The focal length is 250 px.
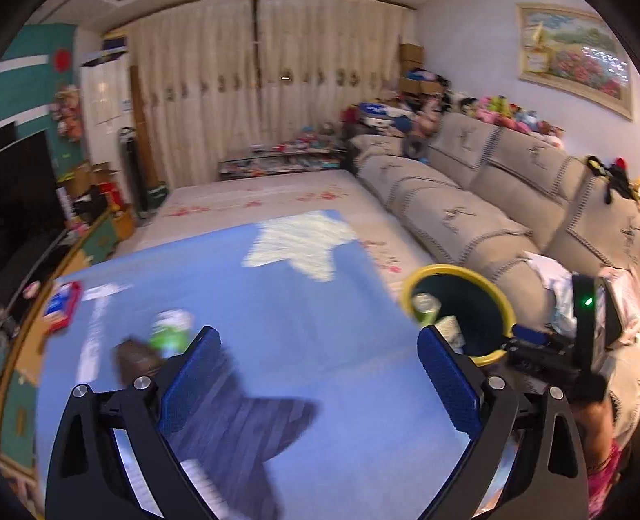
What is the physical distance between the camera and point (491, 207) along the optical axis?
1.223 meters

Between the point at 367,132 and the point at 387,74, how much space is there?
1014 mm

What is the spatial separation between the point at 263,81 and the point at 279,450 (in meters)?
2.909

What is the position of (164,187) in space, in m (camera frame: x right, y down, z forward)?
(-1.683, -0.786, 2.270)

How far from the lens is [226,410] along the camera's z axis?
217 mm

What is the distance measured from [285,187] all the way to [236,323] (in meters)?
1.899

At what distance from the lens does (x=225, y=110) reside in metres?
2.226

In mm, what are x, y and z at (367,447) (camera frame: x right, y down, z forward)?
(47, 182, 193)

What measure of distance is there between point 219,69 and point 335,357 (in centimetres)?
284.4

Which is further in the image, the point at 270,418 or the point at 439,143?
the point at 439,143

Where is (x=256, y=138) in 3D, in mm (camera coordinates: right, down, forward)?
(-707, -1367, 2546)

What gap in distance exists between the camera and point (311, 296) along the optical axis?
14.05 inches

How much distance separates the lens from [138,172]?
1.792 m

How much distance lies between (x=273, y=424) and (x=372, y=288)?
0.776ft

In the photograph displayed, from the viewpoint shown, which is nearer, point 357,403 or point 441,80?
point 357,403

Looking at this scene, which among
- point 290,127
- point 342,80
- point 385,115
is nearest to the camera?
point 385,115

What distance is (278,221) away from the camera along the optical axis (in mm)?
471

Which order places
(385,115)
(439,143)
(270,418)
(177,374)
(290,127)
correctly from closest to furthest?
(177,374), (270,418), (439,143), (385,115), (290,127)

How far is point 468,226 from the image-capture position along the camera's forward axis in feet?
3.369

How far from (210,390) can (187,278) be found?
20.3 cm

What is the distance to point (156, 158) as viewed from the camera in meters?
2.201

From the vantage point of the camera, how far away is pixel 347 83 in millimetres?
2252

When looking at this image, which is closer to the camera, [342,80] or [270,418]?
[270,418]
